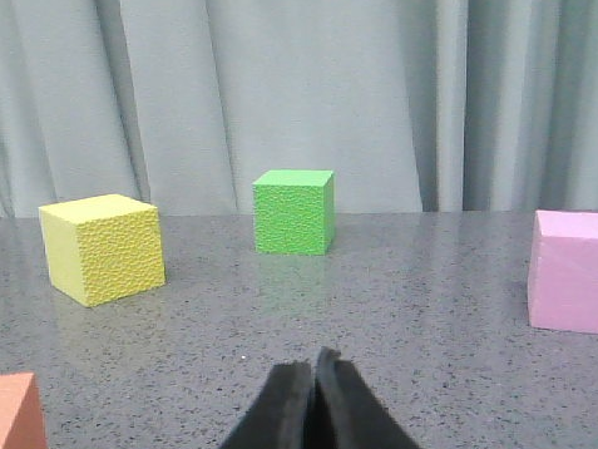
Would the yellow cube seen at (100,240) make it through a 4 centimetres-wide passage?
A. No
B. Yes
=> A
Which one's nearer, the yellow cube seen at (100,240) or the pink cube seen at (593,258)?
A. the yellow cube
B. the pink cube
=> B
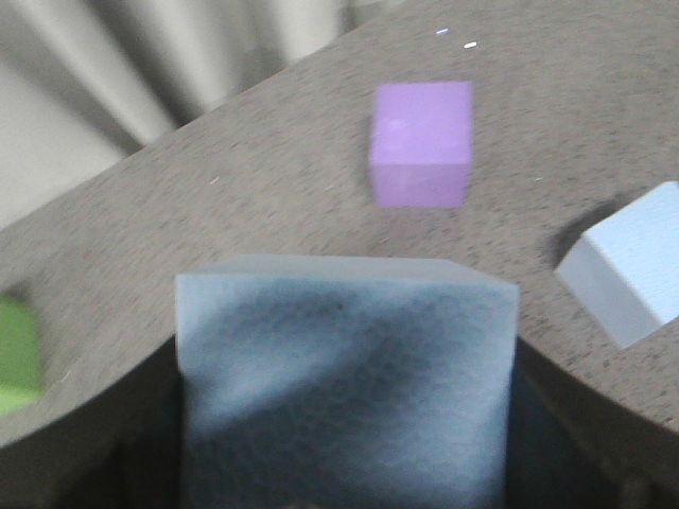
Would the purple cube seen at (422,124) make it through a 10 centimetres-wide passage?
A. Yes
B. No
=> A
